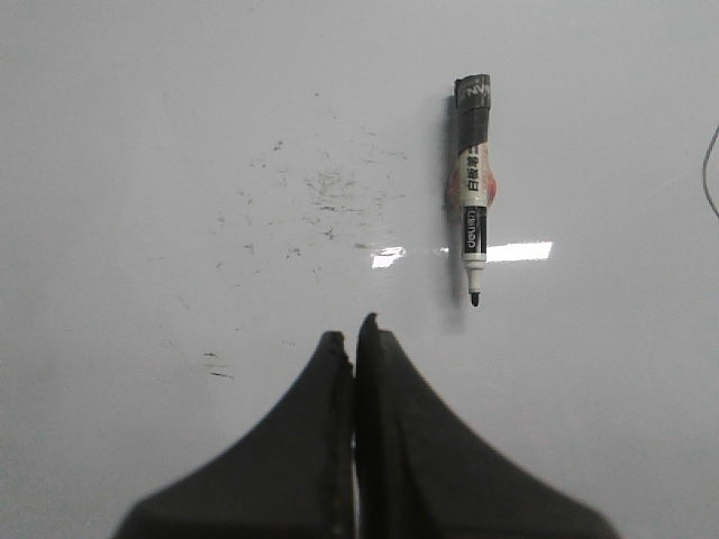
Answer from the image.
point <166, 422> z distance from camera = 331 millimetres
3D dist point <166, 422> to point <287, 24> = 258 millimetres
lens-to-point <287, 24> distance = 354 millimetres
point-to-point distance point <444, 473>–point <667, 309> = 331 millimetres
